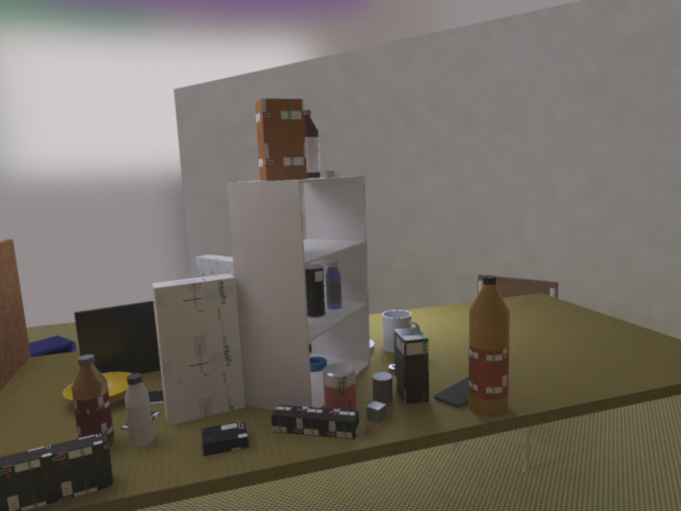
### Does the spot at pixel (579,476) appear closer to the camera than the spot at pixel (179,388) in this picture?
nope

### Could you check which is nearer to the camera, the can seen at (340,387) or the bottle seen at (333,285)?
the can

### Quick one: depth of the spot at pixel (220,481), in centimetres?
92.5 centimetres

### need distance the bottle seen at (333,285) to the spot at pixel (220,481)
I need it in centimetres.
57.3 centimetres

